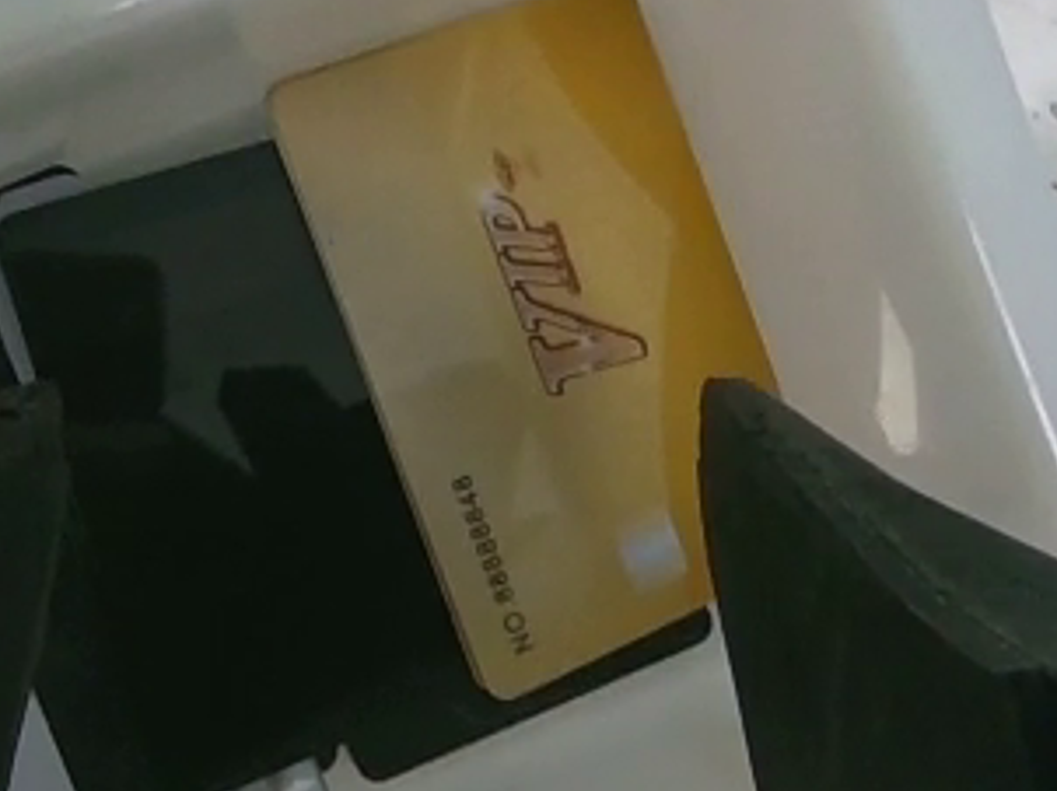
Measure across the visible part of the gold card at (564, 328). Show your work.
True size: about 5.1 cm
Edges: (376, 398), (734, 266)
Apparent size = sqrt((734 - 376)^2 + (398 - 266)^2) = 382 px
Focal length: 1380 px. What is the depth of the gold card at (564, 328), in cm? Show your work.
Distance from the camera = focal length * true size / apparent size = 1380 * 5.1 / 382 = 18.4 cm
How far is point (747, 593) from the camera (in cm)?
12.1
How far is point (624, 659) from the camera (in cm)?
18.6
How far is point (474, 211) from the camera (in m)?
0.18
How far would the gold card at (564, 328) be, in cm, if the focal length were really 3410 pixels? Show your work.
Distance from the camera = focal length * true size / apparent size = 3410 * 5.1 / 382 = 45.5 cm
